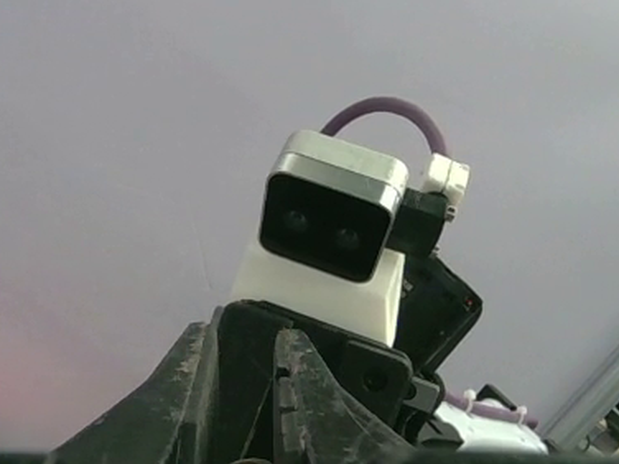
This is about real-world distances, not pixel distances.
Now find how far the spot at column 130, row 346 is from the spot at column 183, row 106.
About 276 millimetres.
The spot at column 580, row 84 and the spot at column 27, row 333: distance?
About 662 millimetres.
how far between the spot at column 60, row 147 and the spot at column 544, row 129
About 519 millimetres.
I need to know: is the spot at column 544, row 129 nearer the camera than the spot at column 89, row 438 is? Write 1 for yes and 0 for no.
0
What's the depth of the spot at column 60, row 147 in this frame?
About 743 millimetres.
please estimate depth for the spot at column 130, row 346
About 793 millimetres.
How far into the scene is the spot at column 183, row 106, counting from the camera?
About 748 millimetres.
